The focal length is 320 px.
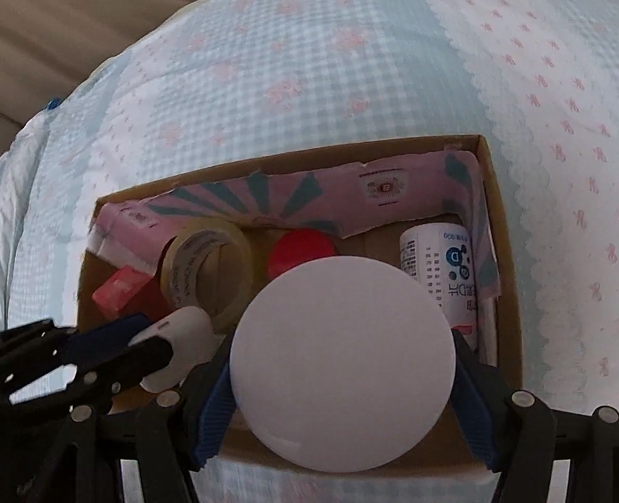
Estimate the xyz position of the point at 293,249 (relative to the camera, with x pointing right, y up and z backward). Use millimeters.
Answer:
(-11, 1, -228)

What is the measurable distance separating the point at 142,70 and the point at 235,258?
0.493 m

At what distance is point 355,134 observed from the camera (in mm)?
280

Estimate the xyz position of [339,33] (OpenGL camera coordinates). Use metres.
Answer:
(0.030, 0.265, -0.324)

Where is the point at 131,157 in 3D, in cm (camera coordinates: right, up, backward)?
(-26.5, 13.5, -40.7)

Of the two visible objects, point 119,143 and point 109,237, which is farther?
point 119,143

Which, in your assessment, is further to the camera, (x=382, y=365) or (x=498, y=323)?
(x=498, y=323)

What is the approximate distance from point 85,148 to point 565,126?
738 millimetres

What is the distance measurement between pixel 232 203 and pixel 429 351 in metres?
0.193

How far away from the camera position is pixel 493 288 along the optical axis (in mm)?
139

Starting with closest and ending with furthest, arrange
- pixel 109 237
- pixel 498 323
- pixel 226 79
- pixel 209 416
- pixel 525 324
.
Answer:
pixel 209 416 < pixel 498 323 < pixel 525 324 < pixel 109 237 < pixel 226 79

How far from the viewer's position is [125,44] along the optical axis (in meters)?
0.642

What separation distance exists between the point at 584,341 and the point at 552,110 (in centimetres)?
20.7

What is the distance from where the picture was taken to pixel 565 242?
18.8 centimetres

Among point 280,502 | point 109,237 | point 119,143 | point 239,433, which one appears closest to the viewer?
point 239,433

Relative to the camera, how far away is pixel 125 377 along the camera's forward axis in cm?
12.3

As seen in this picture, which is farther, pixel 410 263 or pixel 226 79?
pixel 226 79

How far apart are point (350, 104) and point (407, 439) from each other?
295mm

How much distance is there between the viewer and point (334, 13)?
0.342 meters

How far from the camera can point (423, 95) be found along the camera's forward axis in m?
0.265

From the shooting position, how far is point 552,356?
0.171 metres

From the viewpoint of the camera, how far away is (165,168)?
0.367 metres

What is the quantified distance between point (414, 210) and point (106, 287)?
23.9 cm
